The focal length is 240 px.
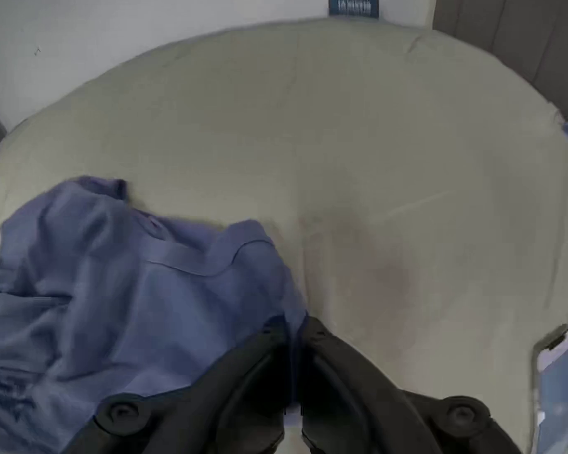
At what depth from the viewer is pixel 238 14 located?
0.552 metres

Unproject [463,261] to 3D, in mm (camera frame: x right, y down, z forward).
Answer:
(139, 28, 148)

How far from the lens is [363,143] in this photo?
0.705ft

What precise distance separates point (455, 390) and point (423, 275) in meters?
0.091

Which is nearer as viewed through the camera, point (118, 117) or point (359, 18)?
point (118, 117)

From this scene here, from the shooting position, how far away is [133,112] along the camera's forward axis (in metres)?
0.329

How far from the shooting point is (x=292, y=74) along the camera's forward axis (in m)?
0.308

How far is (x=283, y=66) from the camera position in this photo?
0.331 metres

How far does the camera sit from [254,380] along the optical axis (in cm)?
6.6

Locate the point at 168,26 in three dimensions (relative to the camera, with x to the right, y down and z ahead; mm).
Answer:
(-408, -676, 547)

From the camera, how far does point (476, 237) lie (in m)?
0.153

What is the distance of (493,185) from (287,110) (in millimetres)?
244

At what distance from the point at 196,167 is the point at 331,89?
0.200 metres

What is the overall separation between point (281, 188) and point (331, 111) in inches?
4.88

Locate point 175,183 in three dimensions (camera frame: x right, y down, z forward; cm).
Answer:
(-11.0, -4.3, 22.1)

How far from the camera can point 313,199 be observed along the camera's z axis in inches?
7.53

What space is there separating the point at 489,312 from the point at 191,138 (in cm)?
34.3

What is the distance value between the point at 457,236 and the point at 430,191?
0.047 m

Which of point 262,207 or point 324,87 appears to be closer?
point 262,207

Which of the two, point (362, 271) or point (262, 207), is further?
point (262, 207)

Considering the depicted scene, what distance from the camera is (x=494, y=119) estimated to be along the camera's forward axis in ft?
0.684

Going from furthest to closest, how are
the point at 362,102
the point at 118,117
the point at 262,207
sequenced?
the point at 118,117 → the point at 362,102 → the point at 262,207

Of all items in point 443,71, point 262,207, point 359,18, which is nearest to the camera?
point 262,207
